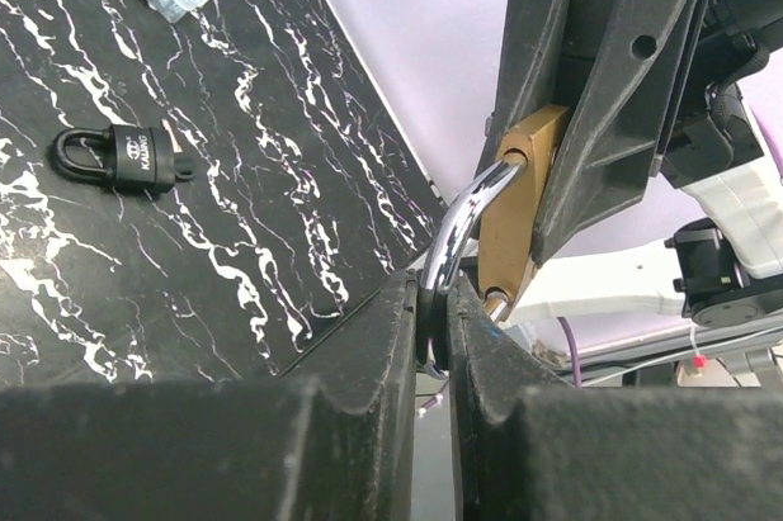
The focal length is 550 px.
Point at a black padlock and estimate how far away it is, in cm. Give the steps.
Pixel: (146, 162)
Endpoints: (51, 152), (193, 163)
Apparent size = √((193 − 51)² + (163 − 152)²) = 142 px
Real size ≈ 11.9 cm
Depth = focal length × real size ÷ apparent size = 550 × 11.9 ÷ 142 = 46.1 cm
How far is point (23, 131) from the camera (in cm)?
42.0
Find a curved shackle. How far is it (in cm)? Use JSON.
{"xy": [500, 173], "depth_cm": 16.8}
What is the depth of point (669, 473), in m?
0.030
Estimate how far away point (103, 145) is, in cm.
46.4
